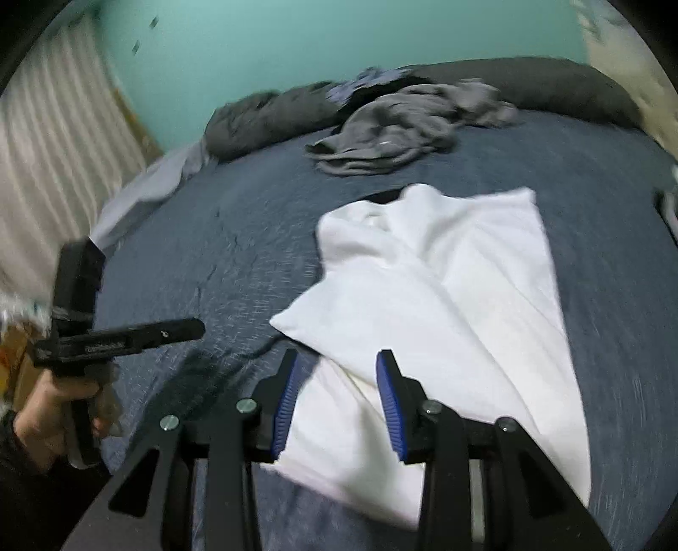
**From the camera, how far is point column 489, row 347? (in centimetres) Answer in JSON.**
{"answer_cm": 17.3}

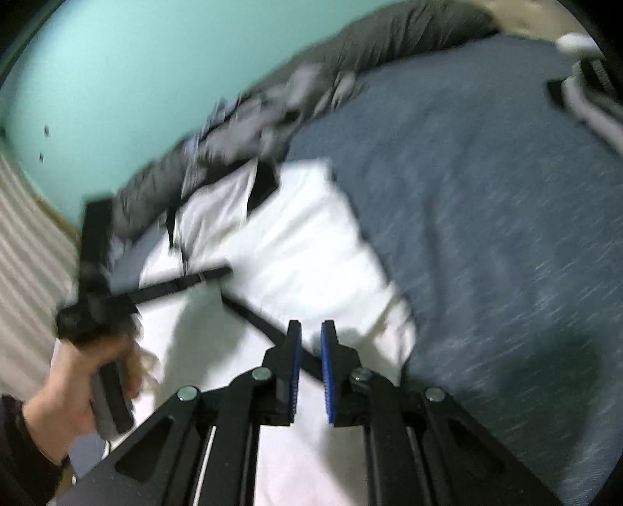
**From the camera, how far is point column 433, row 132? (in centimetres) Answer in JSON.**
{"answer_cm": 21.2}

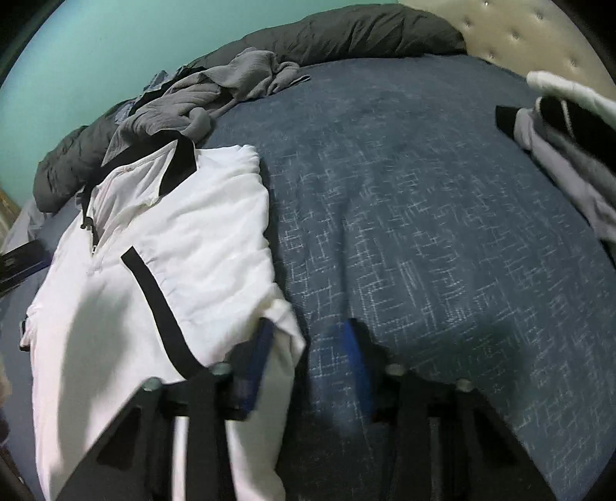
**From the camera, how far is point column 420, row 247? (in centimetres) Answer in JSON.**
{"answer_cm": 14.3}

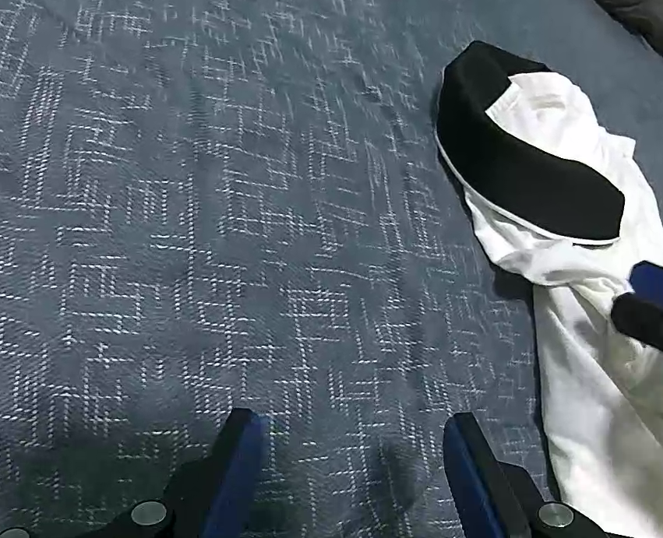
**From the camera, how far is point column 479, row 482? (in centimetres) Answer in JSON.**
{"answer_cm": 8.4}

